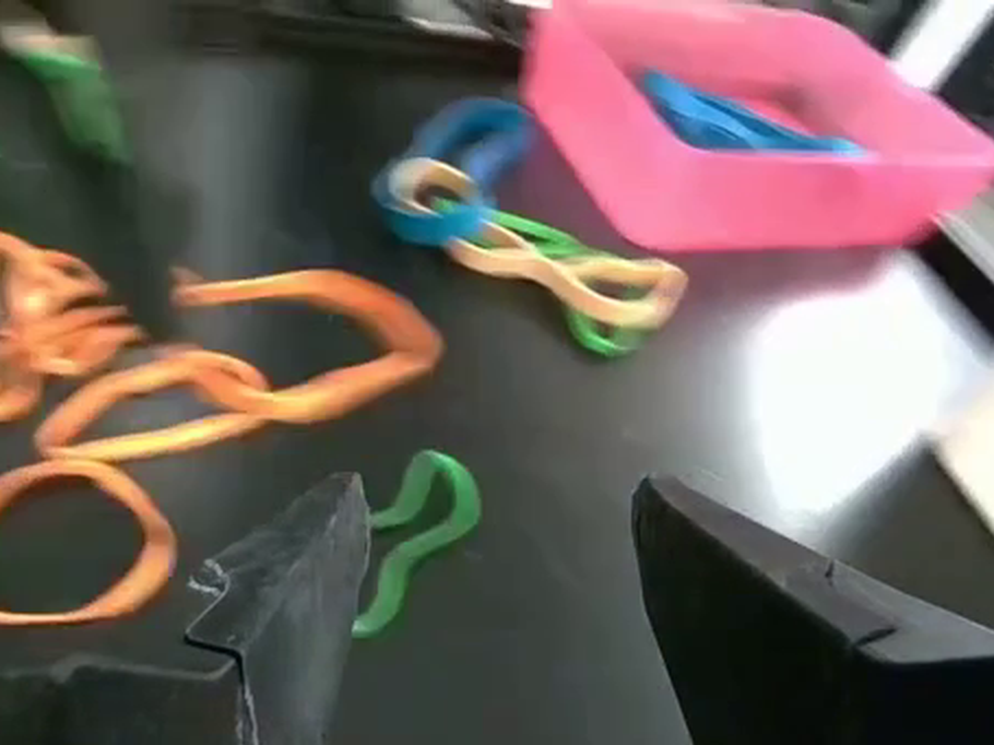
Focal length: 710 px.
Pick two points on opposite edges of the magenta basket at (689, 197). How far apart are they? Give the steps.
Physical size ≈ 26.7 cm
Edges: (542, 124), (966, 124)
Size in the image = 966 - 542 = 424 px
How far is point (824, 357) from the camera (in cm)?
37.1
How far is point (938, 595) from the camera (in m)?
0.286
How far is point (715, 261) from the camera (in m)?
0.406
